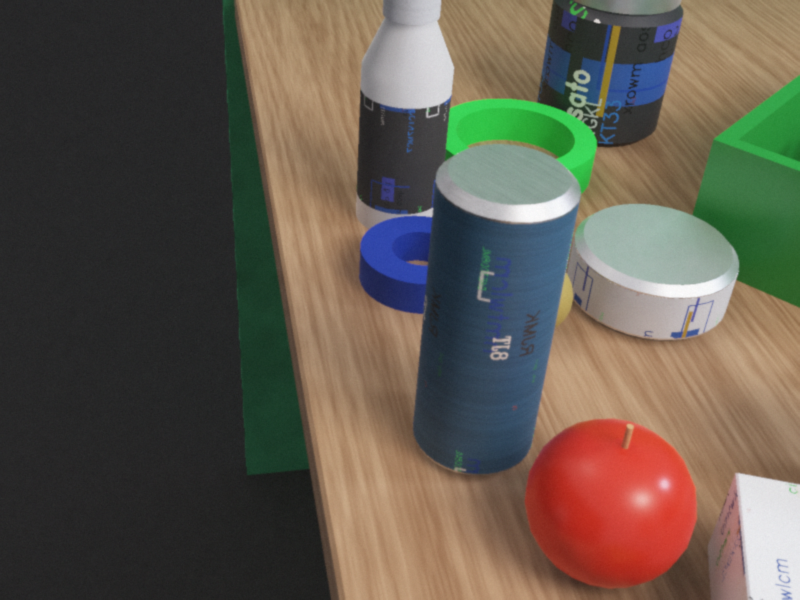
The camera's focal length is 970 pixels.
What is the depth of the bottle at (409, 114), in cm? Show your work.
Real size ≈ 4.8 cm
Edges: (359, 112), (448, 116)
Size in the image = √((448 − 359)² + (116 − 112)²) = 89 px
Depth = focal length × real size ÷ size in the image = 970 × 4.8 ÷ 89 = 52.3 cm
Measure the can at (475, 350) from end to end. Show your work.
Real size ≈ 13.7 cm
Edges: (452, 470), (516, 146)
Size in the image = √((516 − 452)² + (470 − 146)²) = 330 px
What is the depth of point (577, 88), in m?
0.642
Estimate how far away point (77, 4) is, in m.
2.503
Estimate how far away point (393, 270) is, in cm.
50.0
